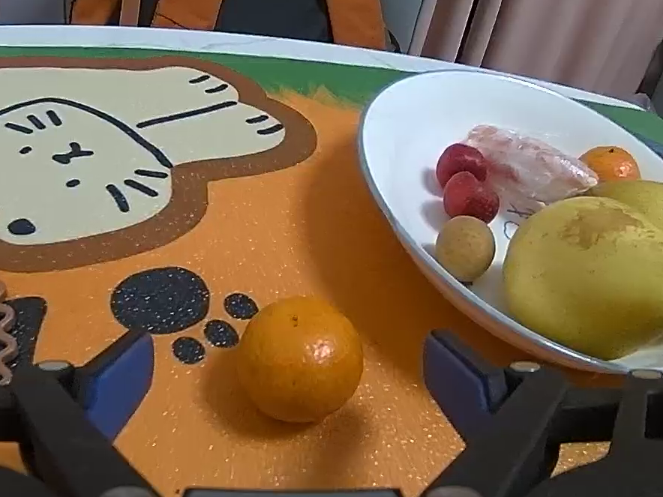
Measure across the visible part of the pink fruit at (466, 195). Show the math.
Actual span: about 2.6 cm
Edges: (443, 191), (498, 201)
Span in the image = sqrt((498 - 443)^2 + (201 - 191)^2) = 56 px
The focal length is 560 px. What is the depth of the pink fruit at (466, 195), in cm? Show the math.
Depth = focal length * actual span / span in the image = 560 * 2.6 / 56 = 26.0 cm
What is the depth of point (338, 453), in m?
0.170
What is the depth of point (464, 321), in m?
0.221
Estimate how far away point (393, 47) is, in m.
0.656
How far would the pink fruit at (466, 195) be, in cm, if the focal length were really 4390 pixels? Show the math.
Depth = focal length * actual span / span in the image = 4390 * 2.6 / 56 = 203.8 cm
